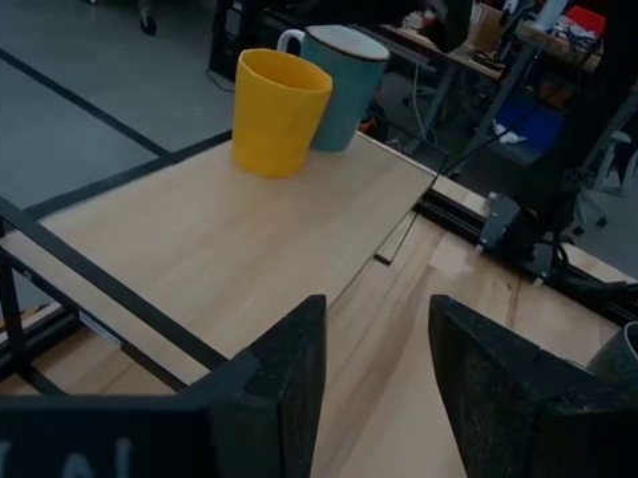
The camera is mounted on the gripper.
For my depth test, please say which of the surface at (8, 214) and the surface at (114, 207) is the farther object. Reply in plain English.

Of the two, the surface at (8, 214) and the surface at (114, 207), the farther is the surface at (114, 207).

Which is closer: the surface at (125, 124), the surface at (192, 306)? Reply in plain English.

Of the surface at (125, 124) and the surface at (192, 306), nearest the camera position is the surface at (192, 306).

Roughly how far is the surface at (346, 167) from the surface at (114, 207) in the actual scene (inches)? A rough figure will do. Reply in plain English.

The direct distance between the surface at (346, 167) and the surface at (114, 207) works out to 10 inches.

